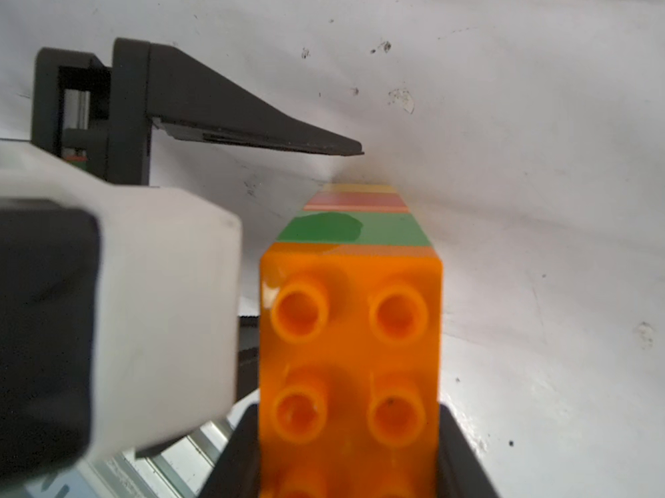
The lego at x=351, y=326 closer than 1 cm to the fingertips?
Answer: no
